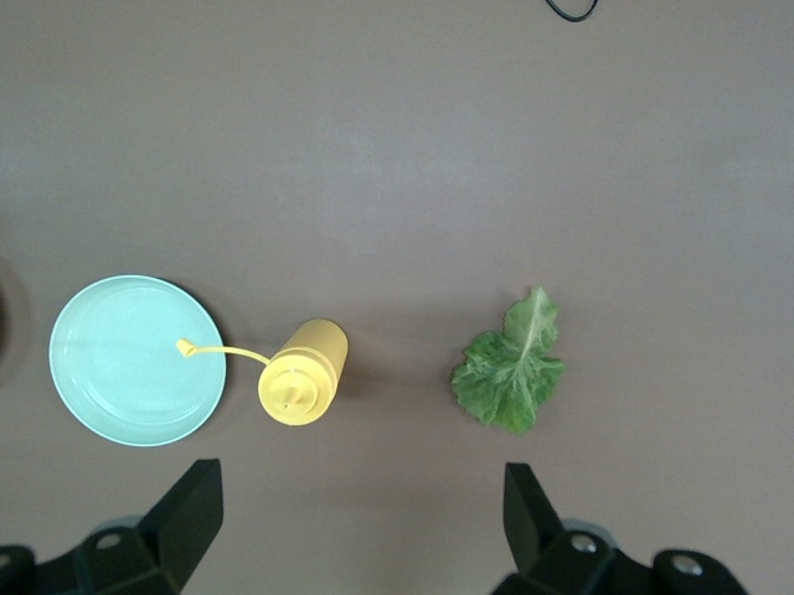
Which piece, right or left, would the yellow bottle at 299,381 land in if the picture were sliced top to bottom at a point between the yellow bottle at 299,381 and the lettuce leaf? Left.
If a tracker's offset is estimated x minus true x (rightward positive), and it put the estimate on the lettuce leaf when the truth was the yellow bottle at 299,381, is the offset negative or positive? Positive.
